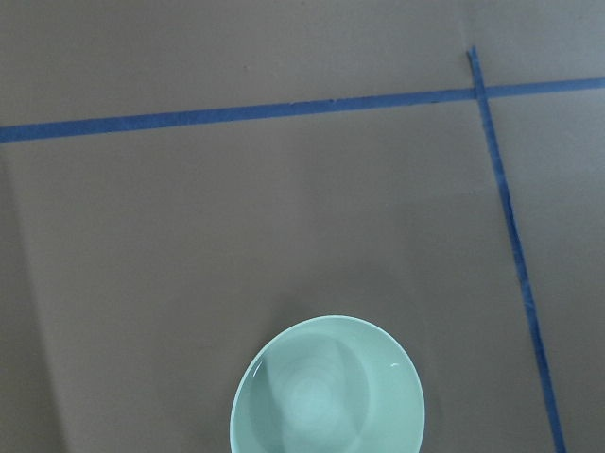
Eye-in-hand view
Input: Given the point at [164, 20] and the point at [545, 79], return the one closer to the camera. Reply in plain English.
Output: the point at [164, 20]
Input: I'm trying to figure out if the point at [117, 231] or the point at [499, 27] is closer to the camera. Which? Reply in plain English.
Output: Closer: the point at [117, 231]
Input: Which sits further from the lens, the point at [263, 23] or the point at [94, 385]? Reply in plain English.
Output: The point at [263, 23] sits farther back.
Input: Compute the depth of the point at [72, 153] in camera coordinates. Reply in plain English.
Output: It's 27.2 centimetres away.
